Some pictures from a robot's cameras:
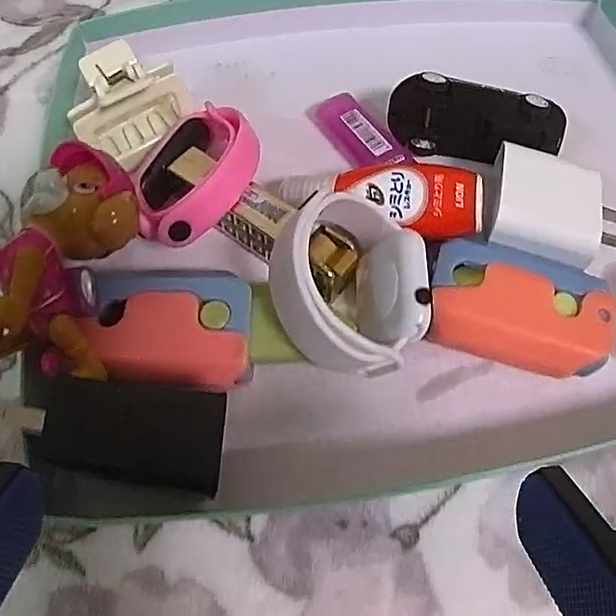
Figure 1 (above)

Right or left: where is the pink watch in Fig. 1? Left
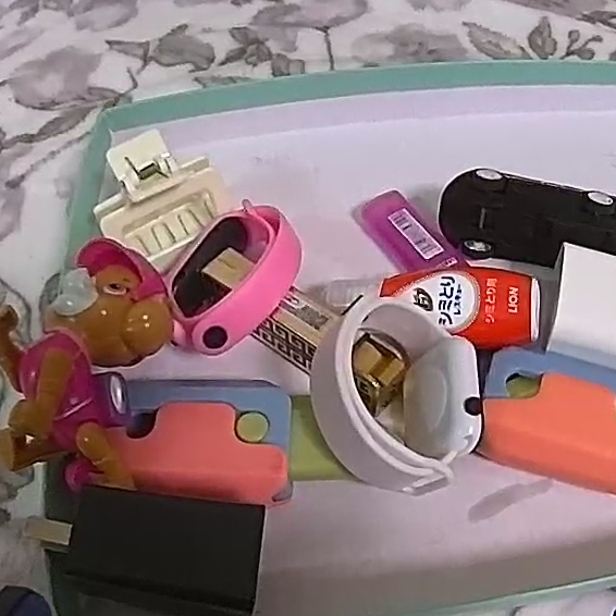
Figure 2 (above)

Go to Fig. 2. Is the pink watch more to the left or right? Left
